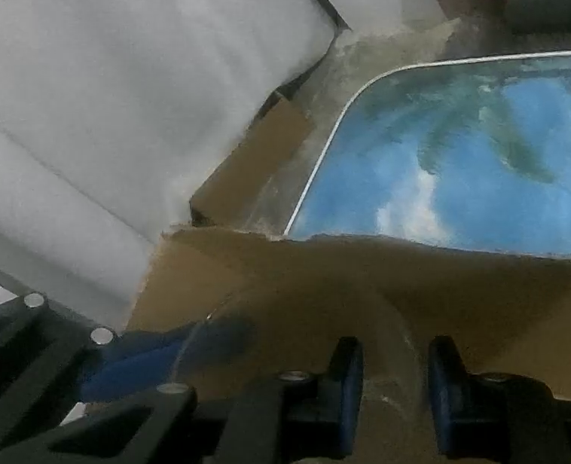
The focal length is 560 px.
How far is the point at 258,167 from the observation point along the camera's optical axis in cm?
114.1

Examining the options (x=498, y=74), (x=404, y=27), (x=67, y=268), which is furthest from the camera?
(x=404, y=27)

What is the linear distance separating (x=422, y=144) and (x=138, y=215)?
0.892 meters

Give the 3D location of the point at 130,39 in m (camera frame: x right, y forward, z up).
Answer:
(-0.309, 0.991, 0.358)

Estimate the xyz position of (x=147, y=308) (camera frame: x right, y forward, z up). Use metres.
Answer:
(-0.043, 0.167, -0.023)

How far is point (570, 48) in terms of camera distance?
318mm

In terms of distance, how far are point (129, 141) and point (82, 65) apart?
0.175m

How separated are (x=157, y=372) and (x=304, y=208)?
159mm

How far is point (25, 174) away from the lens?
0.837 metres

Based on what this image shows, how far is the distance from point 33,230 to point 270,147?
1.663 feet

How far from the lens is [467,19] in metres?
1.014

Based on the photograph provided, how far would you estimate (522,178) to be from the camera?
22.3 cm

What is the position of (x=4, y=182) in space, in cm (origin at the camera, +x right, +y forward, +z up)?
(-45.7, 81.0, 7.5)

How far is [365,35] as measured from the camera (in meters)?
1.216

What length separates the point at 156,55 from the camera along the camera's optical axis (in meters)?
1.031

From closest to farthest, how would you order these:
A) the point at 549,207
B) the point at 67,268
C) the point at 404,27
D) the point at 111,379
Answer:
1. the point at 111,379
2. the point at 549,207
3. the point at 67,268
4. the point at 404,27

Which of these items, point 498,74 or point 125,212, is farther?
point 125,212

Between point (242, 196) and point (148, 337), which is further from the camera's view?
point (242, 196)

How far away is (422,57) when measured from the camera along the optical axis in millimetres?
1047

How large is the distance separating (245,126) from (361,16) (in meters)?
0.357

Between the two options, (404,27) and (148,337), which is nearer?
(148,337)

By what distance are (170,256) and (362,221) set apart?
120 mm

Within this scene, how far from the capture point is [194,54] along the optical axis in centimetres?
107.5
